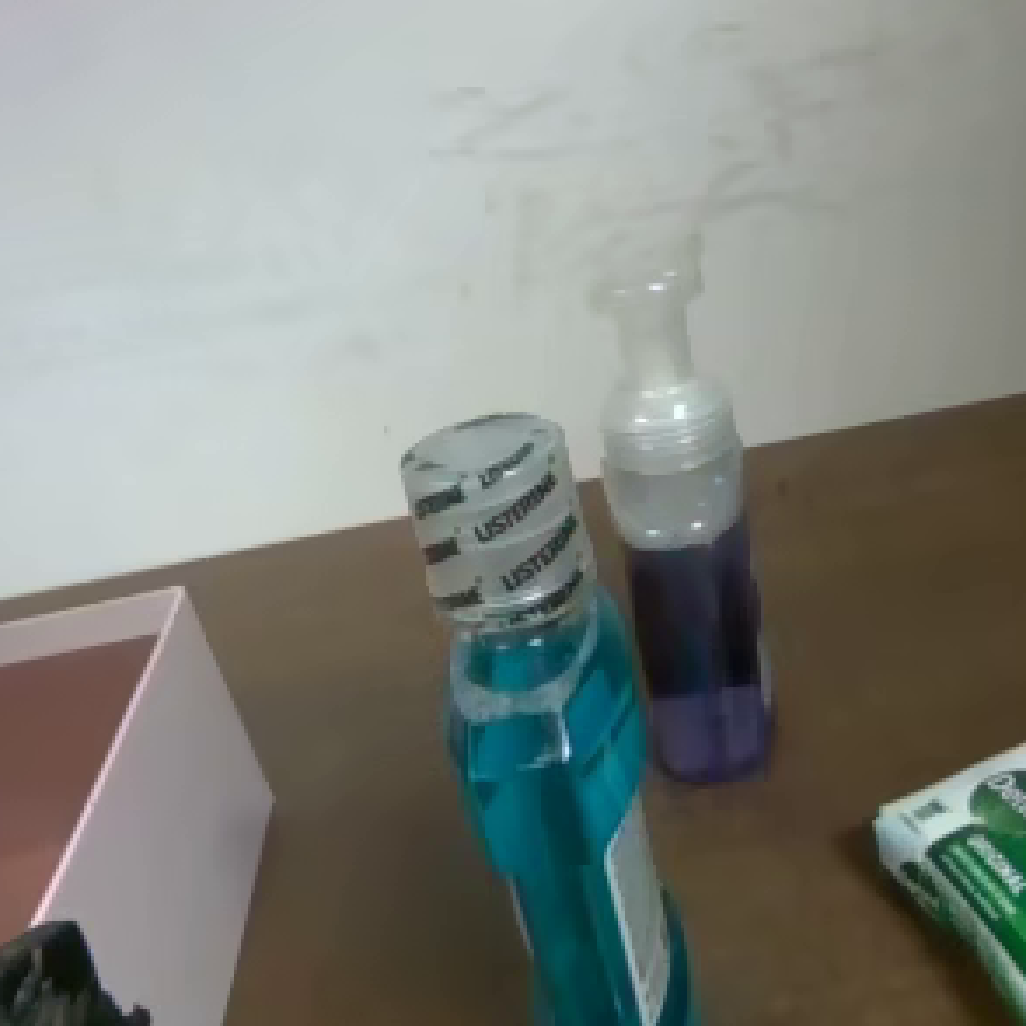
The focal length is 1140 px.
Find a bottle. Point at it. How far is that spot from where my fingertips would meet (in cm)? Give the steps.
Where the fingertips would meet: pixel (640, 984), depth ≈ 9.5 cm
Bottle: pixel (549, 724), depth ≈ 21.2 cm
Forward = object depth − fingertip depth = 21.2 − 9.5 = 11.7 cm
Right of the fingertips ≈ -1.7 cm
Down from the fingertips ≈ -0.6 cm
Distance = √(forward² + right² + down²) = √(11.7² + (-1.7)² + (-0.6)²) = 11.8 cm
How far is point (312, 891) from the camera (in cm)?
37.5
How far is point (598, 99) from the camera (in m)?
0.539
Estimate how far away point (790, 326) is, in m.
0.598
